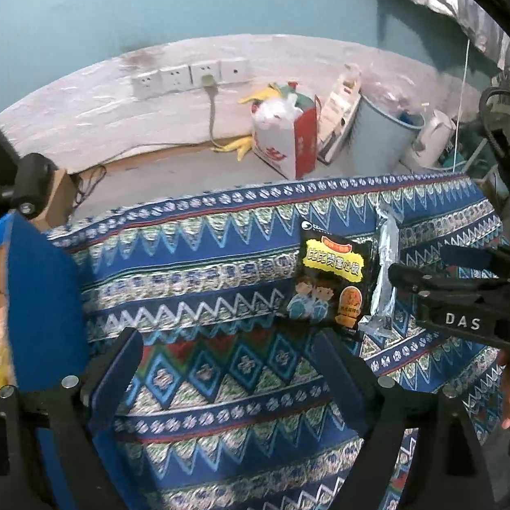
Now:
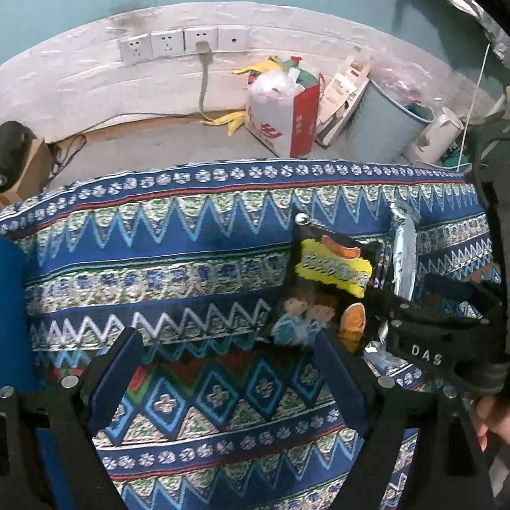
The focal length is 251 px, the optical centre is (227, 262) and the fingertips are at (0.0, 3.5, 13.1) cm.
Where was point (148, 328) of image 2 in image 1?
[191, 313]
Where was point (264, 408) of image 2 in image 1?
[283, 373]
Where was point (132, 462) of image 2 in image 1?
[178, 424]
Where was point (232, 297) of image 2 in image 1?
[253, 288]
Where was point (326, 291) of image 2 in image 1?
[326, 277]
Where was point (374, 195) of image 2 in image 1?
[360, 202]
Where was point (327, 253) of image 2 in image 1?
[326, 249]
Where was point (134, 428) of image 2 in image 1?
[180, 394]
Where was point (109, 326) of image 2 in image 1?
[160, 314]
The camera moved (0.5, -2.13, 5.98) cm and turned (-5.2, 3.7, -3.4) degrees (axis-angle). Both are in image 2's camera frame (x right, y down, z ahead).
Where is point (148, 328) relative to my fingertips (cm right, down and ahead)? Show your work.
In image 1: (191, 313)
Lens distortion: small
Without the rotation = (191, 313) rotated by (5.2, -3.7, 3.4) degrees = (173, 287)
Parallax in y = 287 - 328 = -41 px
Pixels from centre = 287 - 262 = 25 px
Depth = (focal length * move down - pixels from centre * move ahead) / parallax = (251 * (-2.13) - 25 * 5.98) / (-41) = (-534.63 - 149.5) / (-41) = -684.13 / (-41) = 16.7 cm
Right of the camera: about -5.6 cm
Down from the camera: about 4.7 cm
Offset = (right, down, depth) - fingertips = (-5.6, 4.7, 16.7) - (0.0, 3.5, 13.1) = (-5.6, 1.2, 3.6) cm
Between the fingers? no
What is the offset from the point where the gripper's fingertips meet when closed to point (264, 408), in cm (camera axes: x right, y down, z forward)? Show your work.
In image 1: (283, 373)
Lens distortion: too large to triangulate
Depth: about 15.7 cm
Right of the camera: about 2.7 cm
Down from the camera: about 10.5 cm
Offset = (right, down, depth) - fingertips = (2.7, 10.5, 15.7) - (0.0, 3.5, 13.1) = (2.7, 7.0, 2.6) cm
Between the fingers? no
